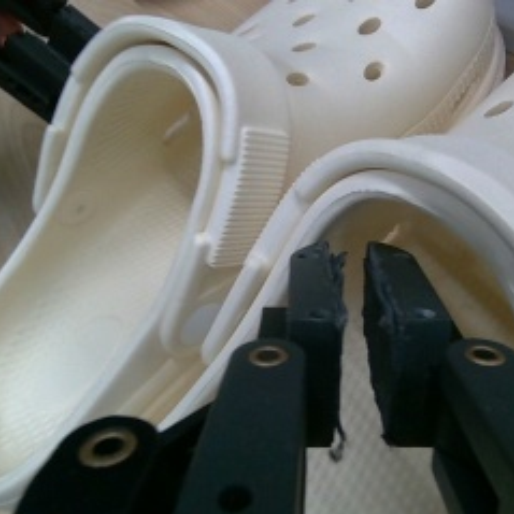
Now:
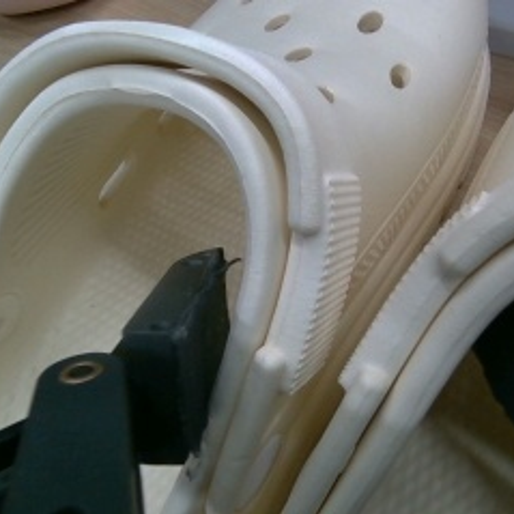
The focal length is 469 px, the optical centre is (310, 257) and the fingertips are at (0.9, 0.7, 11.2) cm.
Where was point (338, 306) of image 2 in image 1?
[263, 219]
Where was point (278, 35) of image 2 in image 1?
[298, 30]
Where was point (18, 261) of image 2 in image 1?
[97, 168]
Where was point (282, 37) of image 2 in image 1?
[300, 32]
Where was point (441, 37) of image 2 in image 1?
[422, 44]
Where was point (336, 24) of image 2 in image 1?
[343, 26]
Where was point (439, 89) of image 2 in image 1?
[409, 84]
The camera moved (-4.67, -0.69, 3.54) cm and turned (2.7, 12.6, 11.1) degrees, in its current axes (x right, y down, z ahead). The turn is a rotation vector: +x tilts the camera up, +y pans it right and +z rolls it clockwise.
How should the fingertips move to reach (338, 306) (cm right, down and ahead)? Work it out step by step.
In image 1: (263, 219)
Lens distortion: small
Without the rotation = (263, 219) rotated by (-2.7, -12.6, -11.1) degrees = (151, 260)
Disparity in x = 151 - 338 = -187 px
Pixels from centre = 151 - 310 = -159 px
Depth = (focal length * move right - pixels from centre * move ahead) / disparity = (469 * (-4.67) - (-159) * 3.54) / (-187) = (-2190.23 - (-562.86)) / (-187) = -1627.37 / (-187) = 8.7 cm
Right of the camera = (x - centre x) * depth / focal length = (338 - 310) * 8.7 / 469 = 0.5 cm
Down from the camera = (y - centre y) * depth / focal length = (306 - 257) * 8.7 / 469 = 0.9 cm
Offset = (right, down, depth) - fingertips = (0.5, 0.9, 8.7) - (0.9, 0.7, 11.2) = (-0.4, 0.2, -2.5) cm
Between the fingers? yes
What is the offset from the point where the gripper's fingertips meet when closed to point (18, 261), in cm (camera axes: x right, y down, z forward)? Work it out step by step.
In image 1: (97, 168)
Lens distortion: small
Without the rotation = (97, 168) rotated by (-2.7, -12.6, -11.1) degrees = (-55, 239)
Disparity in x = -55 - 18 = -73 px
Pixels from centre = -55 - 310 = -365 px
Depth = (focal length * move right - pixels from centre * move ahead) / disparity = (469 * (-4.67) - (-365) * 3.54) / (-73) = (-2190.23 - (-1292.1)) / (-73) = -898.13 / (-73) = 12.3 cm
Right of the camera = (x - centre x) * depth / focal length = (18 - 310) * 12.3 / 469 = -7.7 cm
Down from the camera = (y - centre y) * depth / focal length = (261 - 257) * 12.3 / 469 = 0.1 cm
Offset = (right, down, depth) - fingertips = (-7.7, 0.1, 12.3) - (0.9, 0.7, 11.2) = (-8.6, -0.6, 1.1) cm
Between the fingers? no
